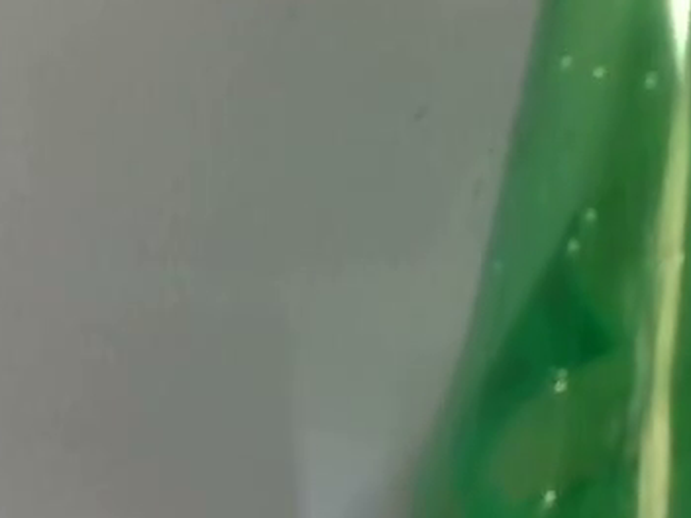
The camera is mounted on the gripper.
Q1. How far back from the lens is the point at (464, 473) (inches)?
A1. Estimated at 5.1 in.

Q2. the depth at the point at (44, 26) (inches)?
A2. That's 4.6 in.

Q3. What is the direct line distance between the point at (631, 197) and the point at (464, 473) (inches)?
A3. Around 1.3 in.

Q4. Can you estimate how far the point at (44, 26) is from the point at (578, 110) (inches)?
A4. ~2.1 in

